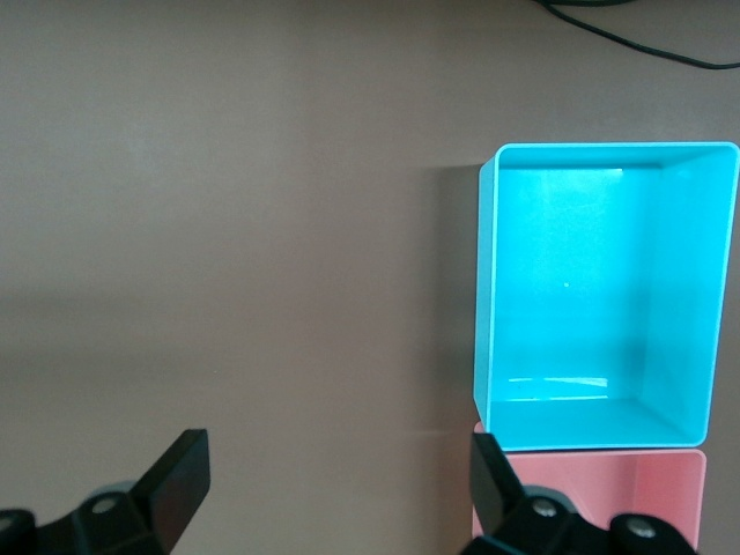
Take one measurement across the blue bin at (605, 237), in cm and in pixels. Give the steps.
Real size: about 31.7 cm
Opposite edges: (601, 448), (609, 144)
Apparent size = sqrt((609 - 601)^2 + (448 - 144)^2) = 304 px
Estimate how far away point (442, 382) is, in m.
0.568
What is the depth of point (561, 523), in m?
0.099
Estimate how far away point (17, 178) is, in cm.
51.7
